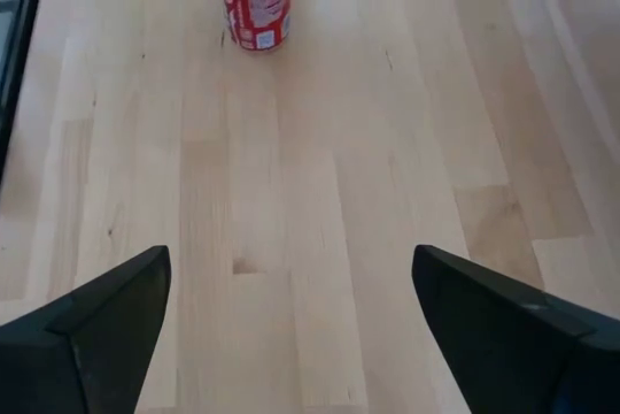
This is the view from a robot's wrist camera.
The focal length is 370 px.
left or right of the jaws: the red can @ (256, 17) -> left
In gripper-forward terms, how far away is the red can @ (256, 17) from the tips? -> 29.1 cm
